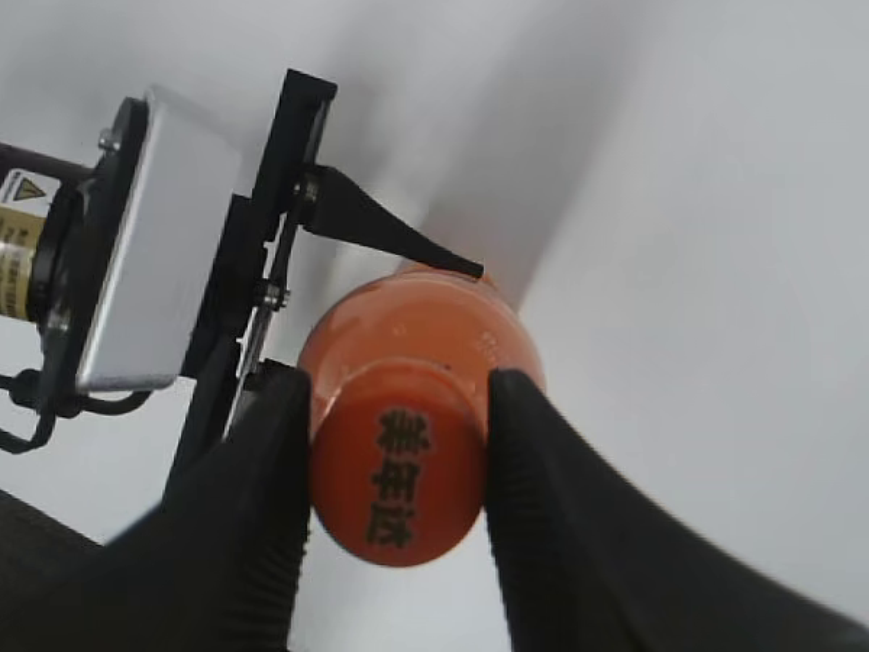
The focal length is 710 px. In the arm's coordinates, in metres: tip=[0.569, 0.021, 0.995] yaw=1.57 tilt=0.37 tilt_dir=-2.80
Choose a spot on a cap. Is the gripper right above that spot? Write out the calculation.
Cap: at (399, 471)
Where the gripper would land: (401, 427)
Gap right in the picture ≈ 0.001 m
Gap up in the picture ≈ -0.003 m
Picture right, in the arm's axes = (cos(yaw), sin(yaw)) = (cos(1.57), sin(1.57)) = (0.001, 1.000)
Picture up, in the arm's axes = (-sin(yaw), cos(yaw)) = (-1.000, 0.001)
Move = gap right × picture right + gap up × picture up = 0.001 × (0.001, 1.000) + (-0.003) × (-1.000, 0.001) = (0.003, 0.001) m
New position = tip + move = (0.569, 0.021) + (0.003, 0.001) = (0.572, 0.022) m
Distance to move = √(0.003² + 0.001²) = 0.003 m
Lined up (within 0.02 m)? 0.003 < 0.02, so yes
